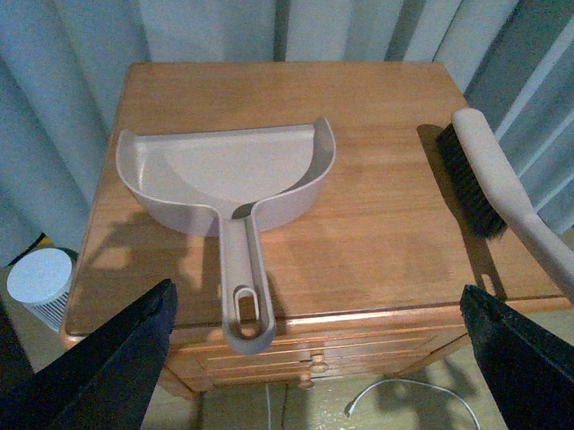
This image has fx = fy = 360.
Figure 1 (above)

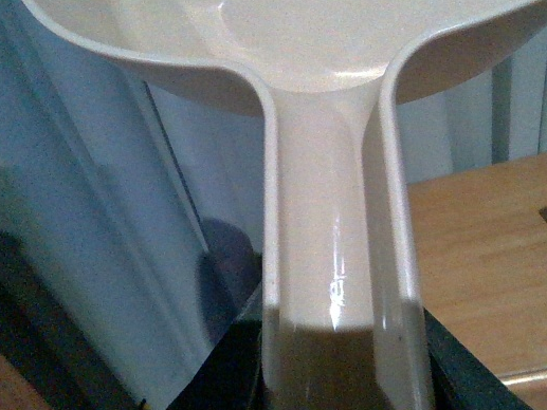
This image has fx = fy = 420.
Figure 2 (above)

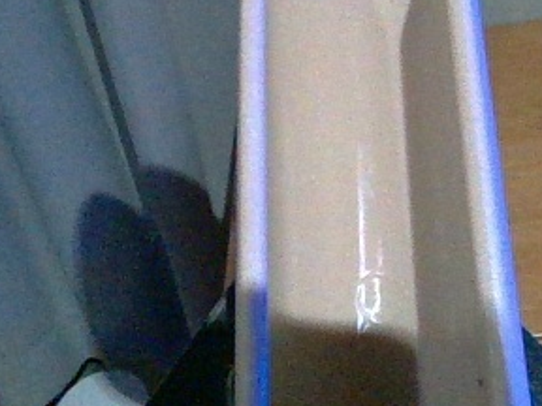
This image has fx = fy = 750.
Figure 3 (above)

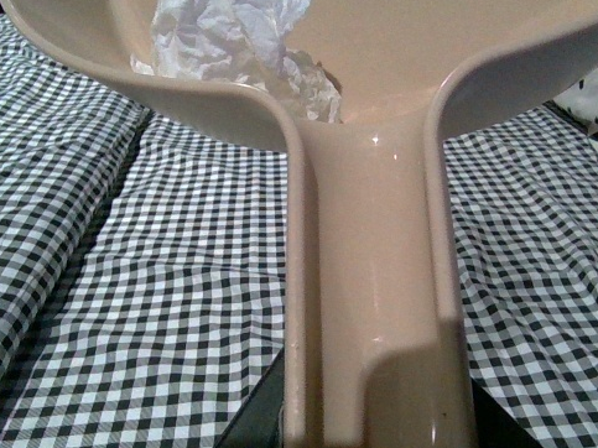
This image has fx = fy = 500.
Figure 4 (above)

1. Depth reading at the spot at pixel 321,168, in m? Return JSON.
{"estimate_m": 0.099}
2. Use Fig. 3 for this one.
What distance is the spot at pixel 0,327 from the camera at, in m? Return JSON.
{"estimate_m": 0.968}
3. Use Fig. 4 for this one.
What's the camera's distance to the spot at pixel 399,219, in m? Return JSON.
{"estimate_m": 0.091}
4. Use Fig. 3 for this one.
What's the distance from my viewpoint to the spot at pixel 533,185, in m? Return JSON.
{"estimate_m": 0.553}
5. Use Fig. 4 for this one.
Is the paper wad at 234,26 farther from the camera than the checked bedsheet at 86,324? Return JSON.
{"estimate": false}
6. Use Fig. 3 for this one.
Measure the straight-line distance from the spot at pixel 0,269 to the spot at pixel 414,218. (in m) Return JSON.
{"estimate_m": 0.909}
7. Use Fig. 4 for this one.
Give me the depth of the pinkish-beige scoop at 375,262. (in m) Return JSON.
{"estimate_m": 0.089}
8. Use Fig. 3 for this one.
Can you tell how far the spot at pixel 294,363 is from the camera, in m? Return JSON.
{"estimate_m": 0.086}
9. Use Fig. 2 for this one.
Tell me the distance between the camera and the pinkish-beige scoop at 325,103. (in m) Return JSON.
{"estimate_m": 0.113}
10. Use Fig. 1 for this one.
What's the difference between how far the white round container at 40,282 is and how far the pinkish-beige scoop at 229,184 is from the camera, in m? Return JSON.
{"estimate_m": 0.255}
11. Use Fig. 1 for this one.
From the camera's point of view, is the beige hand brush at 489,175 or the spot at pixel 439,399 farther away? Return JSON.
{"estimate": "spot at pixel 439,399"}
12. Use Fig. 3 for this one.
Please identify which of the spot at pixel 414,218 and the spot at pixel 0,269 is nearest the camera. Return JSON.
{"estimate": "spot at pixel 414,218"}
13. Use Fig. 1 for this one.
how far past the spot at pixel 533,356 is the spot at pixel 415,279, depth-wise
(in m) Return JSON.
{"estimate_m": 0.266}
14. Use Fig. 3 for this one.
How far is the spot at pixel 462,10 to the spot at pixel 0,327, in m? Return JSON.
{"estimate_m": 0.971}
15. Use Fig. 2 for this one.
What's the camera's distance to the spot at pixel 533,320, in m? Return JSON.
{"estimate_m": 0.448}
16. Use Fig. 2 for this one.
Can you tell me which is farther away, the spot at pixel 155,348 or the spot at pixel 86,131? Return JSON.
{"estimate": "spot at pixel 155,348"}
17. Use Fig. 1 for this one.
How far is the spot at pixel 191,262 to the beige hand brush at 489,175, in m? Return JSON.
{"estimate_m": 0.298}
